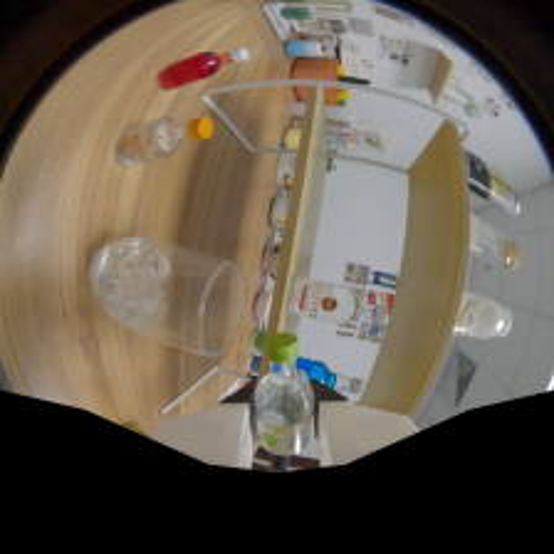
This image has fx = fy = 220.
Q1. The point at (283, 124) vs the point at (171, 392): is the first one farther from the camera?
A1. Yes.

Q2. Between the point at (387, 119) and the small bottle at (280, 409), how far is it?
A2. About 1503 millimeters.

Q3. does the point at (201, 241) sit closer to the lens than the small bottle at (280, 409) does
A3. No.

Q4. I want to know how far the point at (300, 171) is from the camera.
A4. About 175 millimeters.

